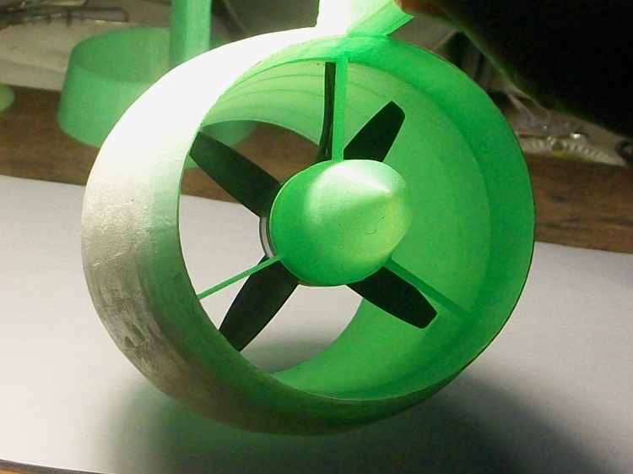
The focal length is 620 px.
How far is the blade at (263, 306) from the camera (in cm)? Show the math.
Opposite edges: (284, 267), (226, 339)
Real size ≈ 2.4 cm
Size in the image = sqrt((284 - 226)^2 + (339 - 267)^2) = 92 px
Distance from the camera = focal length * real size / size in the image = 620 * 2.4 / 92 = 16.2 cm
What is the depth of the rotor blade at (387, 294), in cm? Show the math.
Opposite edges: (365, 278), (430, 323)
Real size ≈ 2.3 cm
Size in the image = sqrt((430 - 365)^2 + (323 - 278)^2) = 79 px
Distance from the camera = focal length * real size / size in the image = 620 * 2.3 / 79 = 18.1 cm
